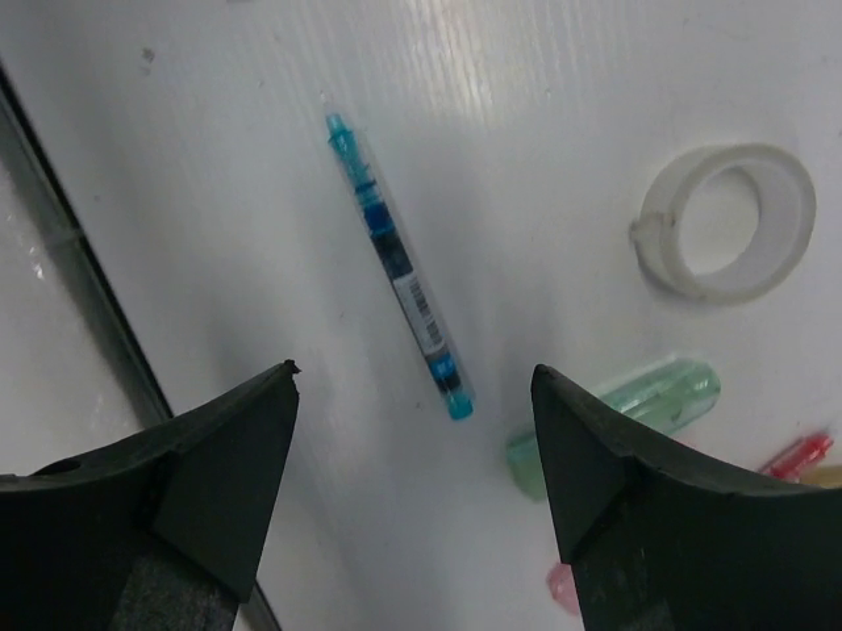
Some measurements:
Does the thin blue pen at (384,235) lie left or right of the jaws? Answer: Left for the thin blue pen at (384,235).
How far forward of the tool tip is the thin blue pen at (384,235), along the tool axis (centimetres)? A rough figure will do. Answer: 5 centimeters from the fingertips.
